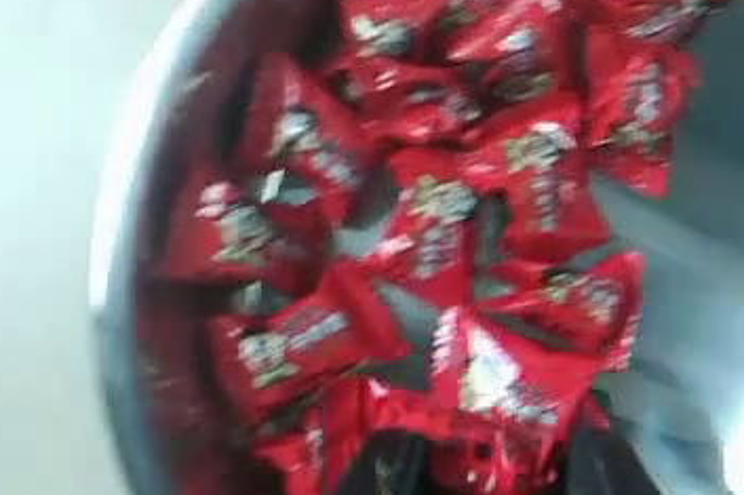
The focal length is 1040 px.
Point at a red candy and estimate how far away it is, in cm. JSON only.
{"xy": [336, 329], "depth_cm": 24.4}
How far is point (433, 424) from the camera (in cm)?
11.3
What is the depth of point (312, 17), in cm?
24.8
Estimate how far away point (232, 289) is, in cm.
24.4
